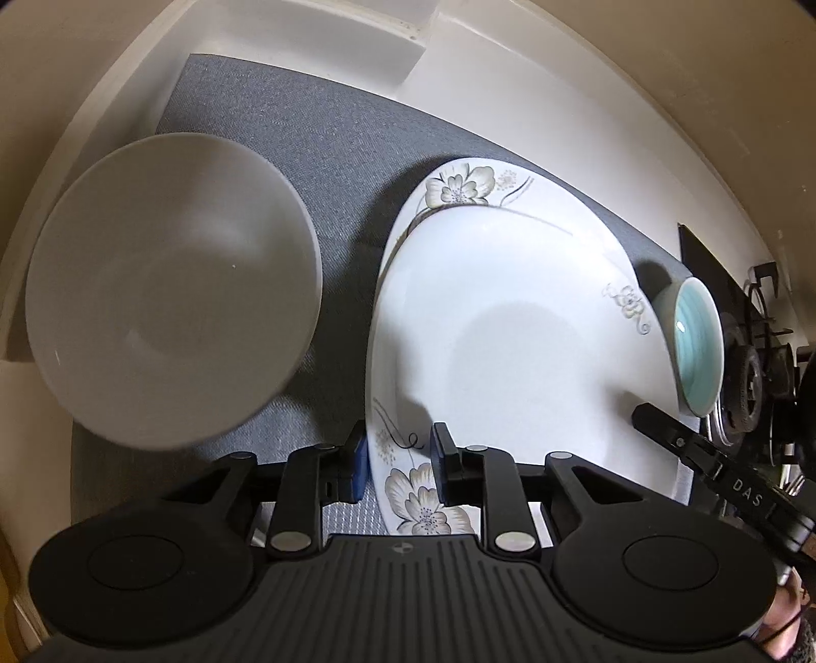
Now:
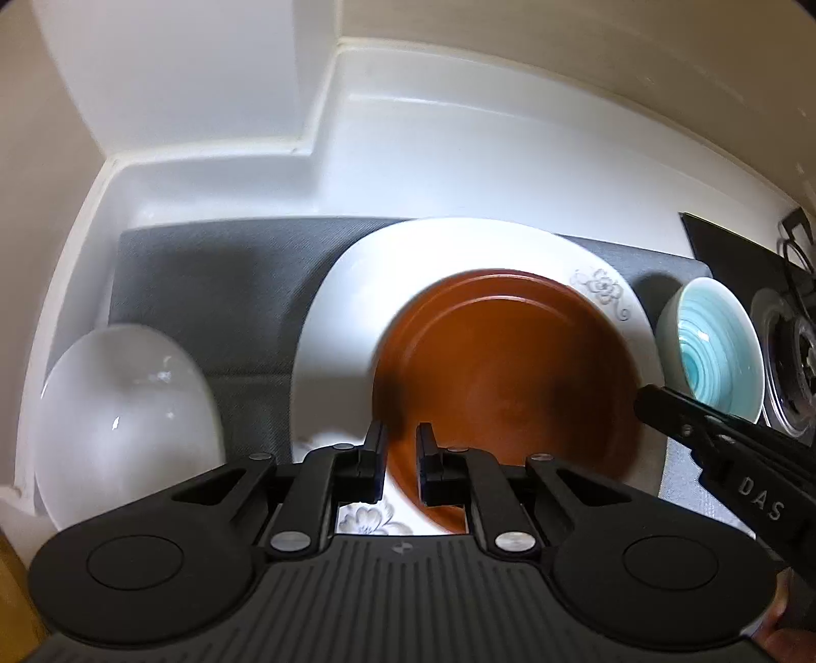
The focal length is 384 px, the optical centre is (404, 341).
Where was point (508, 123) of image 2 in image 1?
[561, 90]
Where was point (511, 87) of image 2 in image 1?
[575, 62]
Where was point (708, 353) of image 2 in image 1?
[679, 342]
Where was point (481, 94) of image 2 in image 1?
[547, 57]
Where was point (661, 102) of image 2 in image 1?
[693, 126]
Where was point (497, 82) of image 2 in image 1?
[565, 53]
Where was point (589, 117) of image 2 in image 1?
[629, 113]
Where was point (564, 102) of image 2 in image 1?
[614, 93]
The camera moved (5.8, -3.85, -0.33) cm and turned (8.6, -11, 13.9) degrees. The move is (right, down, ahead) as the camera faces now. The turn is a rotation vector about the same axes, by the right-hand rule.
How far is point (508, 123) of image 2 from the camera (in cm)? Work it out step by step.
Same point in image 1: (561, 90)
Lens distortion: too large to triangulate
Estimated depth ≈ 31.3 cm
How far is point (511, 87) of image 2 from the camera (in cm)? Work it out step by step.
Same point in image 1: (575, 62)
Lens distortion: too large to triangulate
Estimated depth ≈ 29.6 cm
